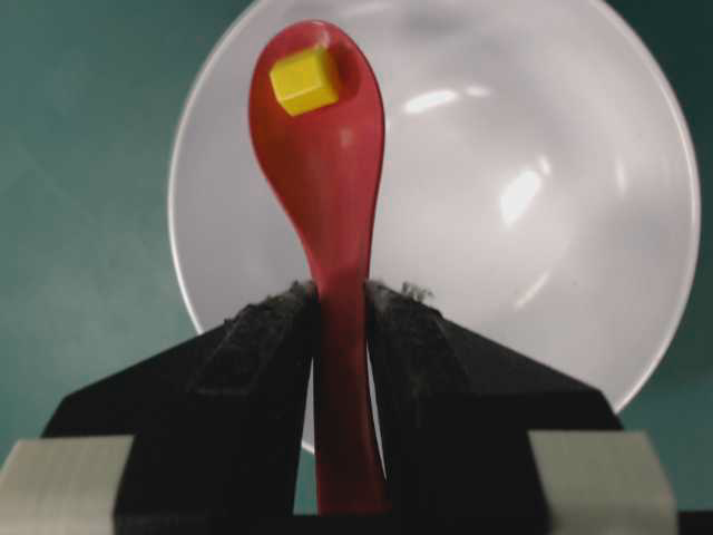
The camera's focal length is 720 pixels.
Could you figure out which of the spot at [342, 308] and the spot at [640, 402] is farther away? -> the spot at [640, 402]
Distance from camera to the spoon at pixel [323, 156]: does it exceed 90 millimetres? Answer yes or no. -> yes
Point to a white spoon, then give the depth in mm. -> I don't see the white spoon anywhere in the frame.
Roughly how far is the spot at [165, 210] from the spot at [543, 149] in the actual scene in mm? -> 159 millimetres
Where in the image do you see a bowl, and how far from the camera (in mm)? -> [514, 213], 242 millimetres
